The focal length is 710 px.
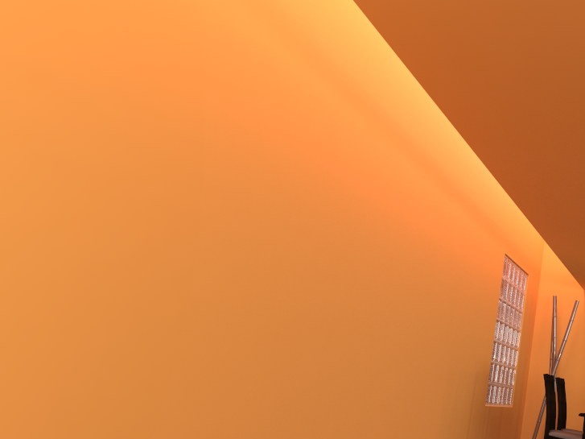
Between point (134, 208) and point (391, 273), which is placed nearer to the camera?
point (134, 208)

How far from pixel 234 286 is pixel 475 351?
338 cm

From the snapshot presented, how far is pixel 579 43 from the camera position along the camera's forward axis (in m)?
2.17

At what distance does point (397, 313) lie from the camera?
12.7 ft

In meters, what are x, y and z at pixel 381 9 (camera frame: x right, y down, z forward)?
(0.27, -0.64, 2.17)

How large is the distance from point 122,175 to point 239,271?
69 cm

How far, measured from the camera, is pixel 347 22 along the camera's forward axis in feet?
10.1

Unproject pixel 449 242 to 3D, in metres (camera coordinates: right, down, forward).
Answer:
(1.00, 0.15, 4.61)

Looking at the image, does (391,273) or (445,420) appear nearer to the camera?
(391,273)

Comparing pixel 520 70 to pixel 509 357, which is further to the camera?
pixel 509 357

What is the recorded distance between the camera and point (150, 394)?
212cm

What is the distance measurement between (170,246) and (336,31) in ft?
4.38

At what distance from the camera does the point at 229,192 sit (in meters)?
2.40

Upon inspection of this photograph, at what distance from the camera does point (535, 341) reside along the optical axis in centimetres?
730

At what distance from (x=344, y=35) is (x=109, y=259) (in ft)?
5.32

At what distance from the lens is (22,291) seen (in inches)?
66.0

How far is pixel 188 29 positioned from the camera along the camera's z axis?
2136mm

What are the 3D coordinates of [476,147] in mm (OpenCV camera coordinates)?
(856, -334, 3341)

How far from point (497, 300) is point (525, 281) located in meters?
1.15

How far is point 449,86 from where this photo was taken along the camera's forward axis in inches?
105

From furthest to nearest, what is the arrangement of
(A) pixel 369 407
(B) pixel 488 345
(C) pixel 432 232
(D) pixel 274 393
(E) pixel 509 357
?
(E) pixel 509 357 → (B) pixel 488 345 → (C) pixel 432 232 → (A) pixel 369 407 → (D) pixel 274 393

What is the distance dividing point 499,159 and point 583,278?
3.54 metres

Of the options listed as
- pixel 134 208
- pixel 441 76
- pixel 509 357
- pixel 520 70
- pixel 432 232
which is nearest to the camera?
pixel 134 208
